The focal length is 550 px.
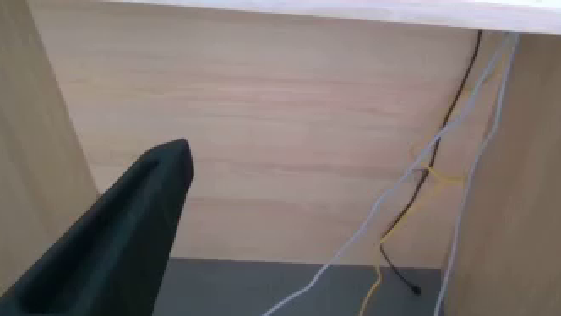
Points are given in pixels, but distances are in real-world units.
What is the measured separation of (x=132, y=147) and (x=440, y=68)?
57.3cm

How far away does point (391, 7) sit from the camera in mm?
290

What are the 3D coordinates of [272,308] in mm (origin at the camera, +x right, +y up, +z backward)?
(-15, -324, -1208)

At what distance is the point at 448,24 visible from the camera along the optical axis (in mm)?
291

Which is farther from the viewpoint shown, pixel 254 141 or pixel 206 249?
pixel 206 249

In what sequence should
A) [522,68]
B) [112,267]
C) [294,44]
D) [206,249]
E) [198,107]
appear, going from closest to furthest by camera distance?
1. [112,267]
2. [522,68]
3. [294,44]
4. [198,107]
5. [206,249]

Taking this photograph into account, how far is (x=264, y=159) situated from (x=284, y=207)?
0.14 m

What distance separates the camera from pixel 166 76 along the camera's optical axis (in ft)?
3.14

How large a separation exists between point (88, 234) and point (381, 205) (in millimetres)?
1037

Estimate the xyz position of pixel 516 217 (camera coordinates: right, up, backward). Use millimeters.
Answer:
(339, -86, -771)

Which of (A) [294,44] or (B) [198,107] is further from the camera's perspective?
(B) [198,107]

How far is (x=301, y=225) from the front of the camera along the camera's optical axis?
46.64 inches

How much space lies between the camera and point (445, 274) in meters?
1.18

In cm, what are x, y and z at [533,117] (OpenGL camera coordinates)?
(34.4, 5.5, -73.1)

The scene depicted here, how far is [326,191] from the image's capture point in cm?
110.3

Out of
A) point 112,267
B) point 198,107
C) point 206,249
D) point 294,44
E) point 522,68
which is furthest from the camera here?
point 206,249

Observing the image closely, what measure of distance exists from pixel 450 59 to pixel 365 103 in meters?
0.16

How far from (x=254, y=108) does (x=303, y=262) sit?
446 mm

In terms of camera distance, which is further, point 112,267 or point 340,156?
point 340,156

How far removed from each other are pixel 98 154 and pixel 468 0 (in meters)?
0.92

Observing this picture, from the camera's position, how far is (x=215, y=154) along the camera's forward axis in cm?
107.0

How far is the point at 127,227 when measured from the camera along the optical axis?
0.345 feet

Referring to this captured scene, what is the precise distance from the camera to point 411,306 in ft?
3.88
